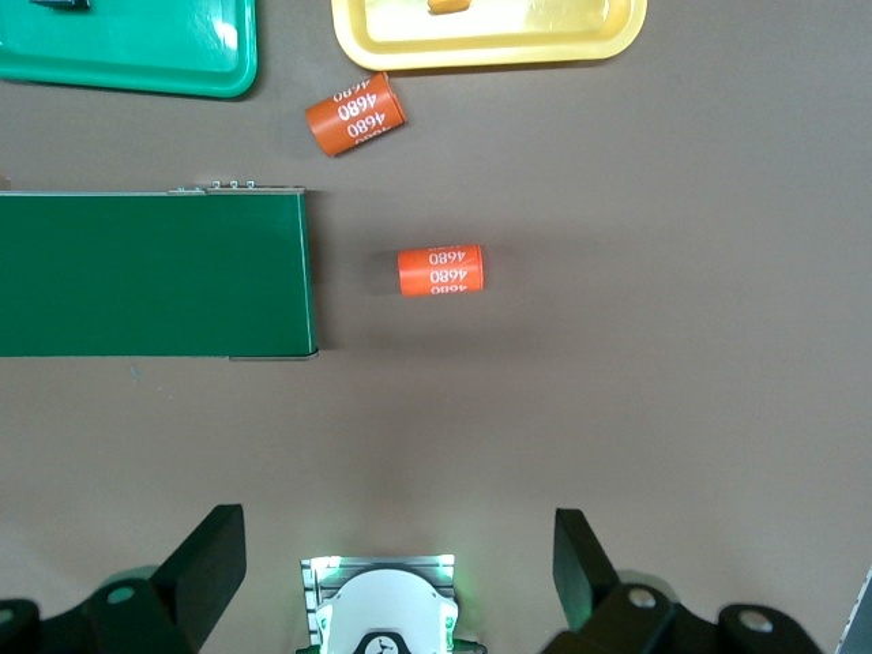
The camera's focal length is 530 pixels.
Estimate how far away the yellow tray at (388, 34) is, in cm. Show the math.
Actual size ≈ 25.6 cm
Edges: (337, 35), (635, 35)
Size in pixels = 635 − 337 = 298 px
Distance = focal length × actual size / size in pixels = 530 × 25.6 / 298 = 45.5 cm
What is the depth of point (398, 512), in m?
0.654
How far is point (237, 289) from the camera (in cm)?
47.7
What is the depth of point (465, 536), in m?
0.670
